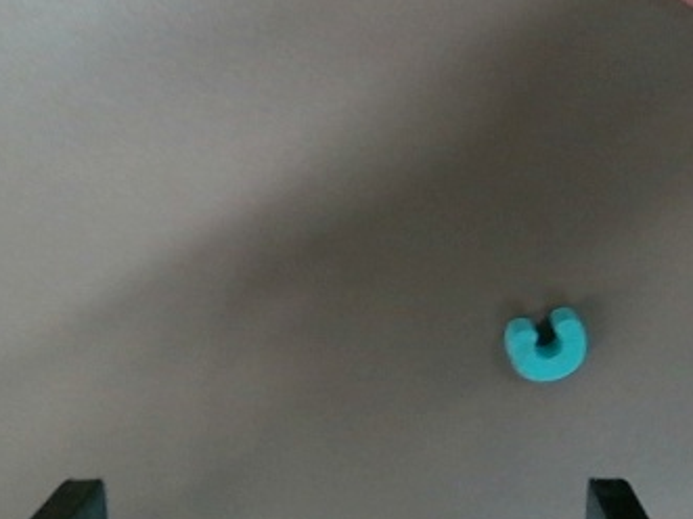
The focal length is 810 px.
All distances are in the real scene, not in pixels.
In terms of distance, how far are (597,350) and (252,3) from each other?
155mm

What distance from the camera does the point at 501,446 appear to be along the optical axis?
27.8 cm

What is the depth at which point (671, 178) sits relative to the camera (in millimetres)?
243

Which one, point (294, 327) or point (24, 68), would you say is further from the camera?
point (294, 327)

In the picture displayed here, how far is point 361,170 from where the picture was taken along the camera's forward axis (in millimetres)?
237

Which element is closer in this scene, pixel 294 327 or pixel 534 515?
pixel 294 327

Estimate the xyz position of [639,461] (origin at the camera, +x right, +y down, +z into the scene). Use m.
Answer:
(0.102, 0.070, 0.283)

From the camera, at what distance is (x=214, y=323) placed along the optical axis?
10.02 inches

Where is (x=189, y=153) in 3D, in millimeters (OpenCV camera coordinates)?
(-45, -30, 233)

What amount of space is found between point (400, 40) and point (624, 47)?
0.215 ft

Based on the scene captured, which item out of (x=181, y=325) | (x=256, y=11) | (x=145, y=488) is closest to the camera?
(x=256, y=11)

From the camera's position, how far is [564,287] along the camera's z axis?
0.839 feet

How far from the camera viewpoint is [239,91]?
0.744 ft

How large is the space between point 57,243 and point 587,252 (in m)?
0.160

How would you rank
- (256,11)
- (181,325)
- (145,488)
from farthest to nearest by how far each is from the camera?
(145,488) → (181,325) → (256,11)

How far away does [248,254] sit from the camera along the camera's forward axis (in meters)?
0.246

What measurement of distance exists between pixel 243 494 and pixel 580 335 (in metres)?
0.123

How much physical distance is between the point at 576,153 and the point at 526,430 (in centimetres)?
9.7

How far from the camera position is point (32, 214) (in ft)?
0.782

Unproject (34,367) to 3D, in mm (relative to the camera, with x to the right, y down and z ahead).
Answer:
(-95, 32, 257)

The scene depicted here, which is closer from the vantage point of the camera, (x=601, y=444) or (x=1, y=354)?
(x=1, y=354)

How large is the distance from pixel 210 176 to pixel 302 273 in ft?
0.133

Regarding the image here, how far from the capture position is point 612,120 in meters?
0.235
